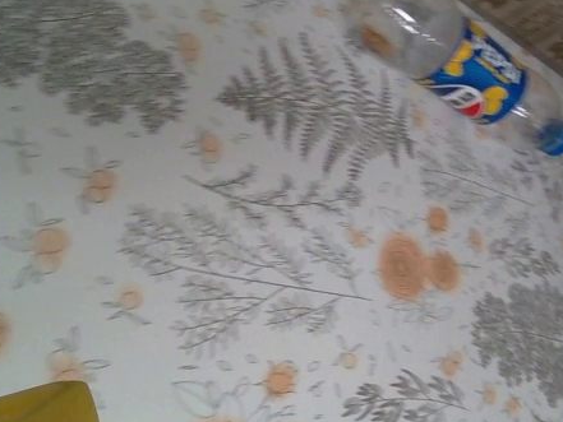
Operator: Please tell me the depth of the spot at column 554, row 152 as seen from the camera. (in m) Reply in plain English.
Robot: 0.423 meters or so.
Operator: i need the depth for the spot at column 128, row 356
(in m) Reply in plain English.
Robot: I'd say 0.231 meters.
Operator: how far away is the spot at column 142, row 242 from the camera in this shot
(in m) Reply in plain English.
Robot: It's 0.247 meters away.
Operator: Checking: how far is the spot at column 337, row 371 from my camera right now? (in m) Reply in plain English.
Robot: Maybe 0.287 meters.
Operator: Which one's nearer, the spot at column 289, row 290 or the spot at column 470, row 172? Reply in plain English.
Robot: Closer: the spot at column 289, row 290
Operator: What's the distance to the spot at column 490, row 332 from the camera position? (in m) Reply in plain English.
Robot: It's 0.368 meters away.
Operator: Give the 3D distance separating the spot at column 490, row 332 and the spot at column 128, row 356. (in m) Reply in plain English.
Robot: I'd say 0.269 meters.
